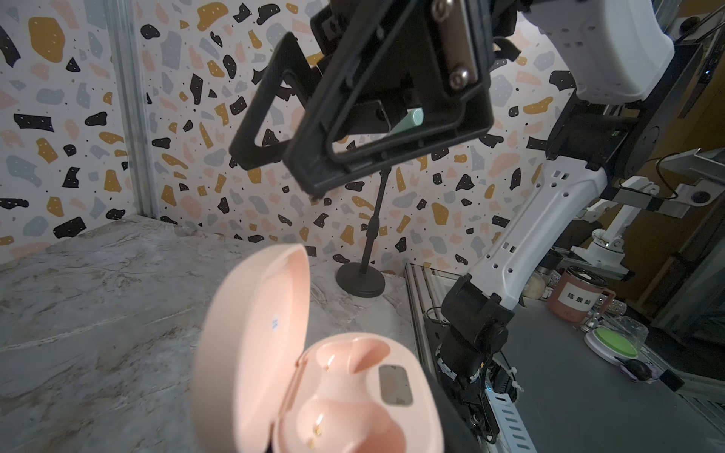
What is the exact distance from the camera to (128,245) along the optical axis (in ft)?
1.742

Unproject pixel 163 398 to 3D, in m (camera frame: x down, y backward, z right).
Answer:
(0.176, -0.298, -0.230)

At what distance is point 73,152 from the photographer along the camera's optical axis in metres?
0.507

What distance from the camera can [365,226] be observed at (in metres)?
0.692

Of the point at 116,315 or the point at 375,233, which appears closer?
the point at 116,315

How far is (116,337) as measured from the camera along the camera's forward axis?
0.350 meters

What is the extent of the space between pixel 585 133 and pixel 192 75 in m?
0.753

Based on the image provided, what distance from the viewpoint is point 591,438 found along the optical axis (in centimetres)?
36.5

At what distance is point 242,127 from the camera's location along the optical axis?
148 mm

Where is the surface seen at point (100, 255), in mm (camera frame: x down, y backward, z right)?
(27, -486, -496)

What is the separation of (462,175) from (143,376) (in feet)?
2.264

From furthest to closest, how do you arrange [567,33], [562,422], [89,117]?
[89,117] → [562,422] → [567,33]

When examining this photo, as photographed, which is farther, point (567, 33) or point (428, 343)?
point (428, 343)

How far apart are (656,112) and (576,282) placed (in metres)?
0.441

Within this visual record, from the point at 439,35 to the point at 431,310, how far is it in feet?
1.733

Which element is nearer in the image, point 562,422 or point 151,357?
point 151,357

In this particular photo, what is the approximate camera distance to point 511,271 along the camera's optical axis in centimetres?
33.8

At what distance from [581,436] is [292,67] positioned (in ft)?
1.841

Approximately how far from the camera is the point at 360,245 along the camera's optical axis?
2.349ft

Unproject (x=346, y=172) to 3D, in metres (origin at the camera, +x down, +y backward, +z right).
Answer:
(-0.023, -0.092, -0.004)

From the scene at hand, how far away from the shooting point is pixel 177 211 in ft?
2.326

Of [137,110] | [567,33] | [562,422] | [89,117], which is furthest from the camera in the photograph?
[137,110]

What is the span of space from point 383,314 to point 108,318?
1.460 ft
